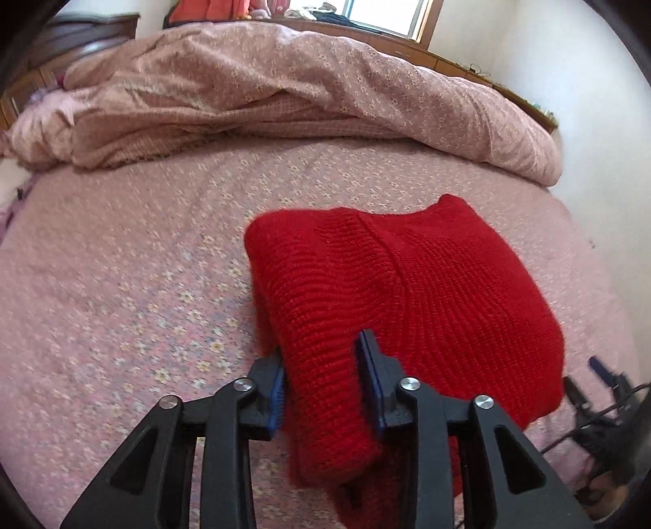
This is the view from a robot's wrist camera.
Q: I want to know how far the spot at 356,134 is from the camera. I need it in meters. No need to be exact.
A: 0.38
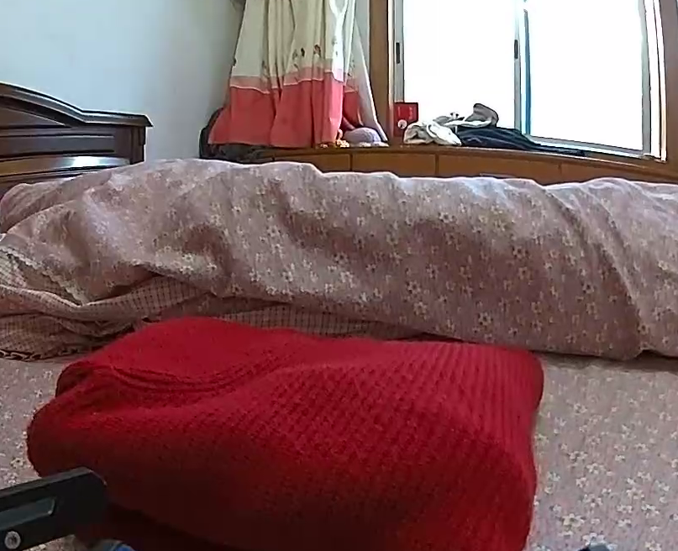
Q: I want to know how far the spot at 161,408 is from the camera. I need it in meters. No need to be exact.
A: 0.20
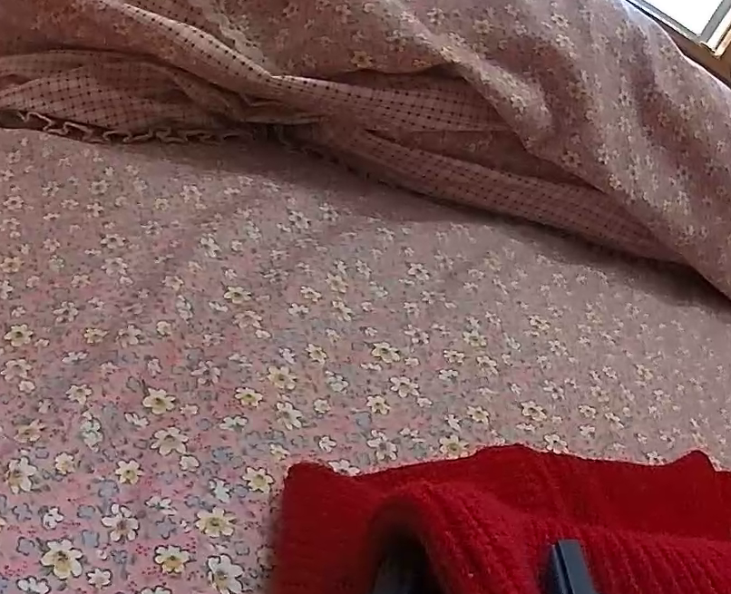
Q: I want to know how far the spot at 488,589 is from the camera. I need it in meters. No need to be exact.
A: 0.08
